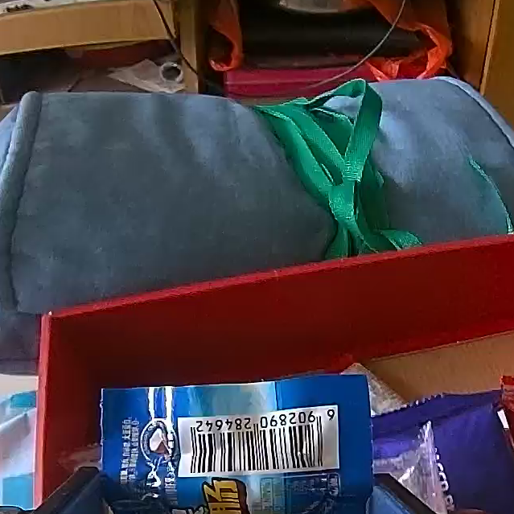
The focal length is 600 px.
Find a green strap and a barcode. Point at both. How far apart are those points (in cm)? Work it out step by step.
Green strap: at (328, 145), depth ≈ 36.7 cm
Barcode: at (288, 440), depth ≈ 14.3 cm
Gap across the image ≈ 15.7 cm
Depth gap = 36.7 − 14.3 = 22.4 cm
Straight-line distance = √(gap across the image² + depth gap²) = √(15.7² + 22.4²) = 27.4 cm
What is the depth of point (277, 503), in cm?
14.0
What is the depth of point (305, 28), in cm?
76.9
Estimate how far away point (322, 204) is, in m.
0.352
